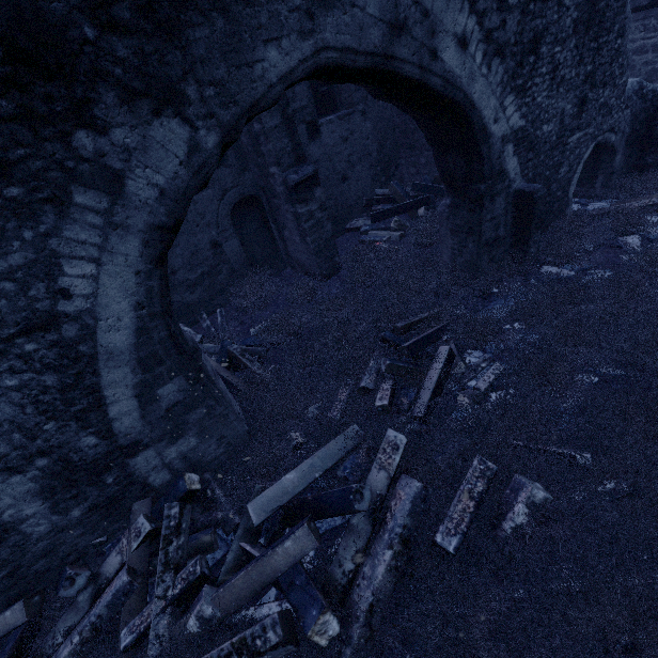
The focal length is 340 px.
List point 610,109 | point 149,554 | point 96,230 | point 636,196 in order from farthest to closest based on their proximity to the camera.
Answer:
point 636,196, point 610,109, point 149,554, point 96,230

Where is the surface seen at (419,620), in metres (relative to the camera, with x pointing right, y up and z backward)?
(0.69, -2.24, -2.64)

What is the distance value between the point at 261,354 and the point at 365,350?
77.1 inches

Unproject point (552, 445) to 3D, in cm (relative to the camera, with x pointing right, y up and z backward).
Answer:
(211, -111, -326)

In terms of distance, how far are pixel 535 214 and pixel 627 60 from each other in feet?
9.84

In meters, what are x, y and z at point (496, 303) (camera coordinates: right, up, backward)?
(2.62, 0.39, -5.41)

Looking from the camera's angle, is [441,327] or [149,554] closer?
[149,554]

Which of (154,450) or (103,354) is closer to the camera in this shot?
(103,354)

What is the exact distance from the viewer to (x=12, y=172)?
217cm

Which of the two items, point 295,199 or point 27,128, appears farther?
point 295,199

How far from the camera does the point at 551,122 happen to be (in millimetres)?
5038

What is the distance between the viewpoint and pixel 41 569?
3305 millimetres

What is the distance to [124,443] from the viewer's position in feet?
11.0

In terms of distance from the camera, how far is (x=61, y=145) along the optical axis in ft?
7.36

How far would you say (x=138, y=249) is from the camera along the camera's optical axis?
2.75 meters

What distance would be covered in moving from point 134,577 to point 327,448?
2.15m

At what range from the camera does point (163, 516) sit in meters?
3.43

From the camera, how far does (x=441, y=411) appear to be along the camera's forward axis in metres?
4.13

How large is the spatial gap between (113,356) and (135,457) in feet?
3.91

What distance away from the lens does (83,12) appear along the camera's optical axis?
6.75 feet

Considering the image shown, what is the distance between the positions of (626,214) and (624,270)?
6.73 feet

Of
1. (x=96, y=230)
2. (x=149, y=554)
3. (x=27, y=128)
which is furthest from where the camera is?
(x=149, y=554)

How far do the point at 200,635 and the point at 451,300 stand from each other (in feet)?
17.1
